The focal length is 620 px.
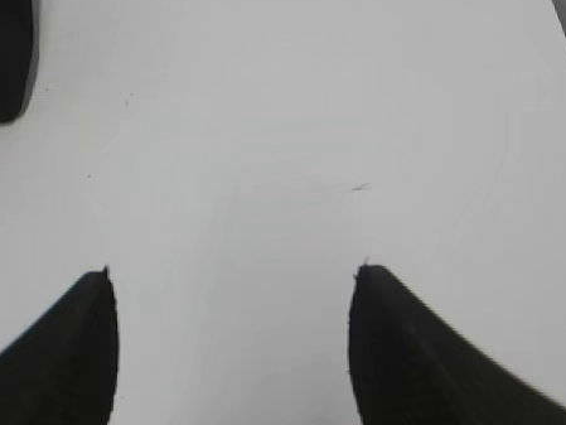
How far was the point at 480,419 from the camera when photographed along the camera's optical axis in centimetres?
7.4

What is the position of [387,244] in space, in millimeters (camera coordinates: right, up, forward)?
(61, -18, 370)

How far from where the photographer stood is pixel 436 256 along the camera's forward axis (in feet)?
1.211

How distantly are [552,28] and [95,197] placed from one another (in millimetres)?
355

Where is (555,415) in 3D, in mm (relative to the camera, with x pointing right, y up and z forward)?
(32, -24, 76)

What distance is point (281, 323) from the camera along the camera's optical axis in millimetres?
341

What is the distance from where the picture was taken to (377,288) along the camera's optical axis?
109mm

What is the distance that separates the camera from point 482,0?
483 millimetres

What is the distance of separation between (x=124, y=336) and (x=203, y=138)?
0.137 metres

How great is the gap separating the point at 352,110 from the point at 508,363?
183 mm

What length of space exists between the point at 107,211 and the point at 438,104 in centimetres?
23.1

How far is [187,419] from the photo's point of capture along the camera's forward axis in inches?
12.29

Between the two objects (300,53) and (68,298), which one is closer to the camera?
(68,298)

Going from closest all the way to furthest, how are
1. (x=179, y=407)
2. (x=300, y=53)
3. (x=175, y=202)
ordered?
1. (x=179, y=407)
2. (x=175, y=202)
3. (x=300, y=53)

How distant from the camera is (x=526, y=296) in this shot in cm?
36.2

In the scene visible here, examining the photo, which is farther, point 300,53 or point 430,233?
point 300,53

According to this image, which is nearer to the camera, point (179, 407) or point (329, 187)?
point (179, 407)

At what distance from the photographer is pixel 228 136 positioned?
400 mm

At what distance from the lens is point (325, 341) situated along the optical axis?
338 mm

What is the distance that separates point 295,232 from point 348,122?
0.091m

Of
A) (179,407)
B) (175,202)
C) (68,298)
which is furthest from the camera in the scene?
(175,202)

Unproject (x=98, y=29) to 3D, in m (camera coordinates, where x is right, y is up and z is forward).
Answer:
(-0.133, 0.133, 0.438)

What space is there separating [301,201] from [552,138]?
0.176 meters
